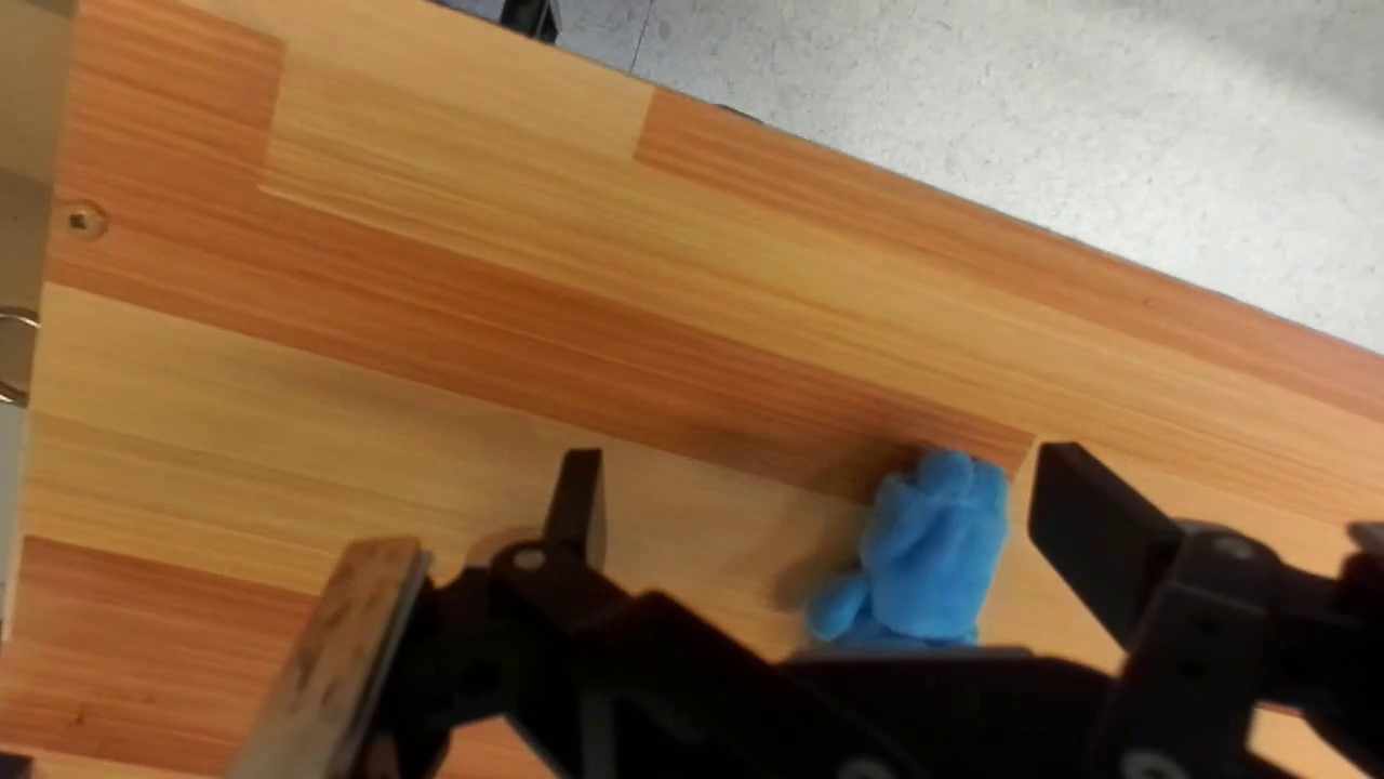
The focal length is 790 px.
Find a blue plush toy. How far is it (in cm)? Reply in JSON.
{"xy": [905, 604], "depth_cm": 17.6}
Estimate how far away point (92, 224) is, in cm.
16.2
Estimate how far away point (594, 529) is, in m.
0.136
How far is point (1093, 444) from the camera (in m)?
0.206
